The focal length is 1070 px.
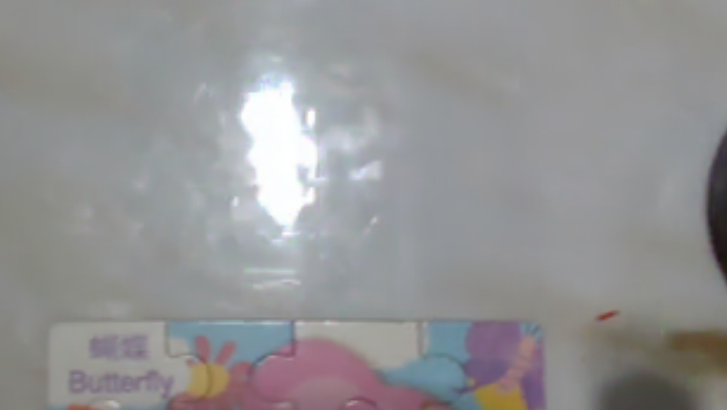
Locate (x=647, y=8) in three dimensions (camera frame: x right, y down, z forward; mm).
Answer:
(70, -49, 284)

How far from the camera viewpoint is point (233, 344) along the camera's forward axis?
259 mm

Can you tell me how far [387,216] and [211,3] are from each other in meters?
0.07

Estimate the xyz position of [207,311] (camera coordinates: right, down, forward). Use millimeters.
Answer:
(-38, 26, 260)

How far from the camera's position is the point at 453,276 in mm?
270

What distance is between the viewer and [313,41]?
27.2cm

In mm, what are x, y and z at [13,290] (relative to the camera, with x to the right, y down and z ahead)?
(-86, 21, 255)

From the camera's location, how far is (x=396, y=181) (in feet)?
0.89

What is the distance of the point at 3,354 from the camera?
0.25m

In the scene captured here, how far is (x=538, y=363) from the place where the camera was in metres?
0.27

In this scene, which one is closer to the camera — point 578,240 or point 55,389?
point 55,389

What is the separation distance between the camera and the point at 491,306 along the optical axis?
27.0 centimetres

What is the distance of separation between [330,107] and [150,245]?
5.7cm

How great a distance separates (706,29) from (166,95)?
0.447 feet

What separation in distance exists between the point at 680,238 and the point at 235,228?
0.361 ft

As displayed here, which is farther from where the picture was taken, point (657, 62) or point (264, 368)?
point (657, 62)

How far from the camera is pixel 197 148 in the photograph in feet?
0.87

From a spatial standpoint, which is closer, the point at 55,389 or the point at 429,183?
the point at 55,389

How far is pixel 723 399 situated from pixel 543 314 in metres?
0.05

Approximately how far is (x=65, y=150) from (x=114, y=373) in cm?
5.7

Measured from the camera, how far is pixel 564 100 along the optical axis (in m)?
0.28
